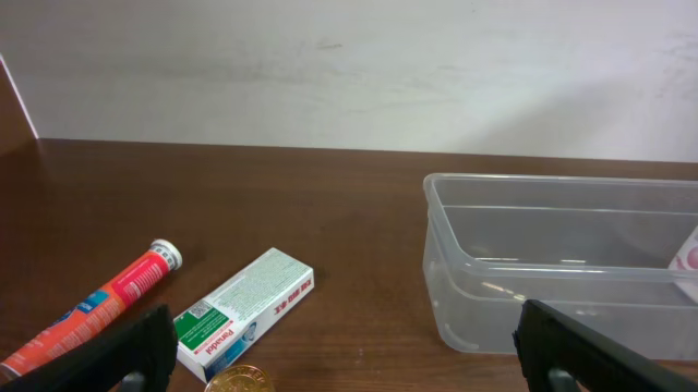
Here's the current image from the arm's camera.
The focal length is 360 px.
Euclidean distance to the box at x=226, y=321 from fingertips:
206 millimetres.
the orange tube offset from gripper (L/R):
Left 200 millimetres.
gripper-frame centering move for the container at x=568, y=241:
Right 226 millimetres; down 129 millimetres.
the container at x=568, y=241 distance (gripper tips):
351 millimetres.
